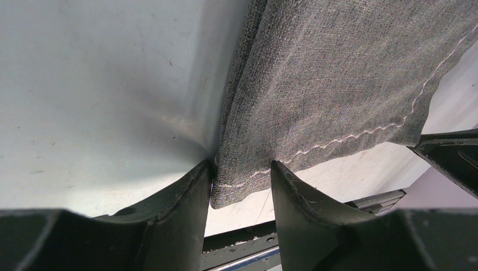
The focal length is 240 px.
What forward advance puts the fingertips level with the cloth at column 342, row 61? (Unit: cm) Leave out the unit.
4.8

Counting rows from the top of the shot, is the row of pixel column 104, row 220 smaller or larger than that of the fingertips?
larger

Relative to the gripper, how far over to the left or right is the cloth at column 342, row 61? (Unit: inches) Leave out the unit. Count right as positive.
2.6

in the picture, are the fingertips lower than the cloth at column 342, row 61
yes

